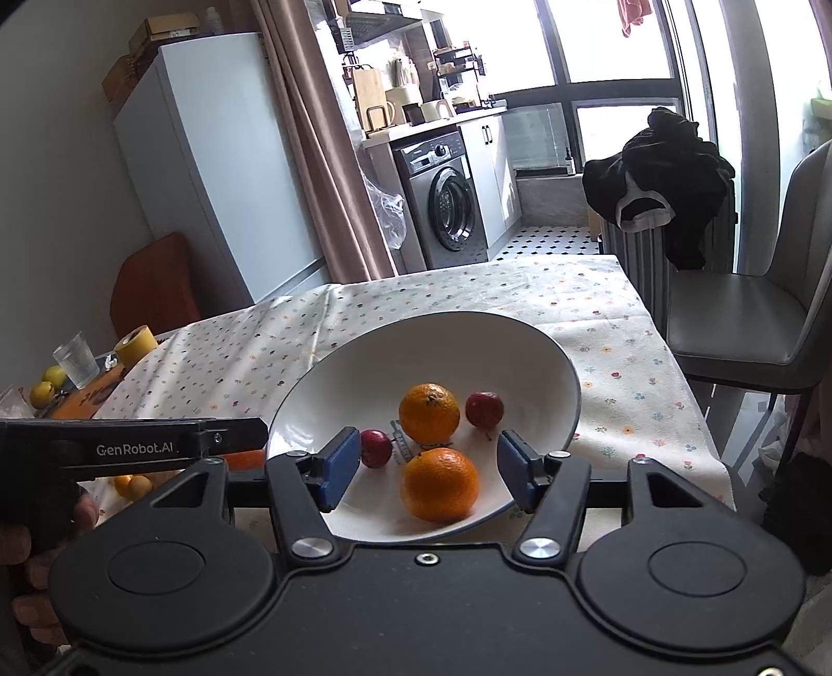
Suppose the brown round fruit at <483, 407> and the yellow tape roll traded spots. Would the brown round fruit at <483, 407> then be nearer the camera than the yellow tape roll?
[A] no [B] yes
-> [A]
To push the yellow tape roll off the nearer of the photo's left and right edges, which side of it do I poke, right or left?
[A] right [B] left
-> [A]
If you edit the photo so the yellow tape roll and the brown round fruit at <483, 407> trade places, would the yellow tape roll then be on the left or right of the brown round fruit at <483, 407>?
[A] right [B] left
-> [A]
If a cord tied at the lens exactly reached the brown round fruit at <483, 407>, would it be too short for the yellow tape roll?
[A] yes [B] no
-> [A]
